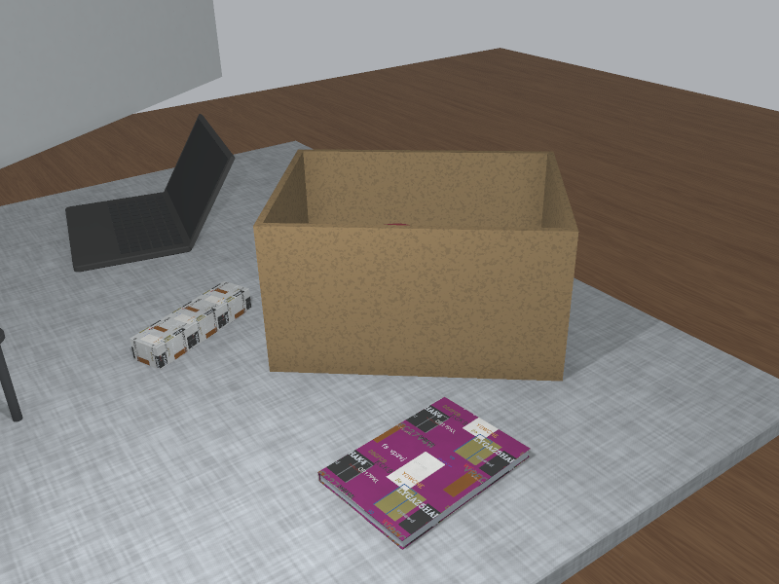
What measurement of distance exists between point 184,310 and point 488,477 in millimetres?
536

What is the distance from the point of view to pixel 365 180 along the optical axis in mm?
1233

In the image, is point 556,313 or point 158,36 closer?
point 556,313

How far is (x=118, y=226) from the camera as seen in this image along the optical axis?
149.0cm

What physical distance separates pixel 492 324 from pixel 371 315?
0.518 feet

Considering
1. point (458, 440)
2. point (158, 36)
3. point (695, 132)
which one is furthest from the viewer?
point (158, 36)

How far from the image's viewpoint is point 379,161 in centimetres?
121.5

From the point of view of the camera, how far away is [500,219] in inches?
49.03

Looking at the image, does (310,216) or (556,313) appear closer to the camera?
(556,313)

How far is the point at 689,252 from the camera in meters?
3.260

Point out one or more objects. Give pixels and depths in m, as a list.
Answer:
- box [190,325]: 1.112 m

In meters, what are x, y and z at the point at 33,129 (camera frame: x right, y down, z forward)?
(-2.085, -0.950, 4.531)

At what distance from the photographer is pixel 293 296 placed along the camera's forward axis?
3.313ft

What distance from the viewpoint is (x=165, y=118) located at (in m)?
5.191

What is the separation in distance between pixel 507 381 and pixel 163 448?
17.76 inches

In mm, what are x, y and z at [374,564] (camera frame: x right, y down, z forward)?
(-15, 272, 772)

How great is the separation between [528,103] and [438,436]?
474.1cm

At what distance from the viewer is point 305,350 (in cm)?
105.0
